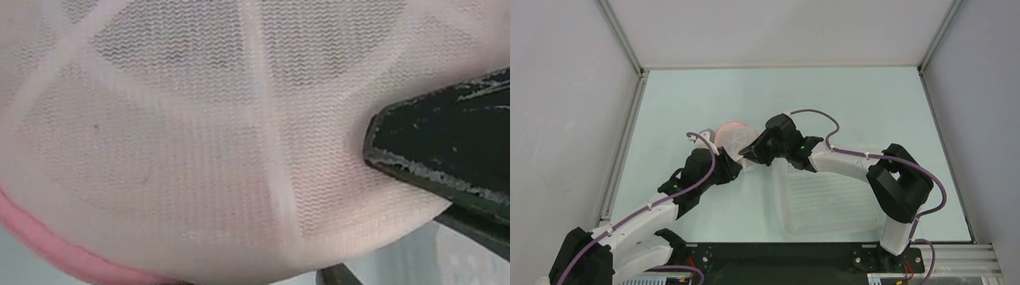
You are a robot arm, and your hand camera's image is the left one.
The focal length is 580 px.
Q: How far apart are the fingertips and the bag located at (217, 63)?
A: Roughly 2.5 inches
